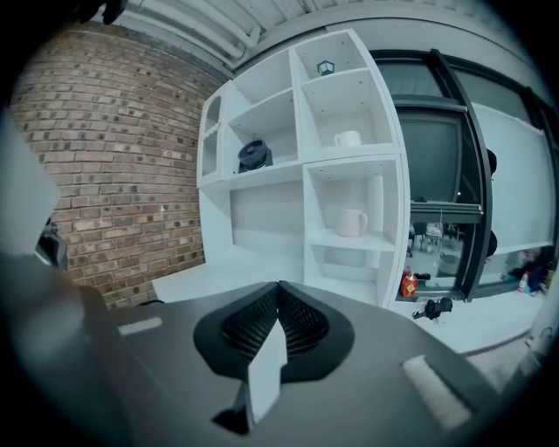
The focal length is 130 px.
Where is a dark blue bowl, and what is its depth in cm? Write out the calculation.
Pixel: (254, 154)
Opposite edges: (238, 159), (270, 150)
Span in pixels = sqrt((270 - 238)^2 + (159 - 150)^2) = 33 px
Actual span ≈ 15.3 cm
Depth = focal length * actual span / span in pixels = 130 * 15.3 / 33 = 60.3 cm
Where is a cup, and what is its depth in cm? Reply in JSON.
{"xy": [351, 222], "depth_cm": 40.3}
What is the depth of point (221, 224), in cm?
91.7
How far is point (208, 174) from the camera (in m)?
0.678
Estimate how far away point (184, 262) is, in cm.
79.6
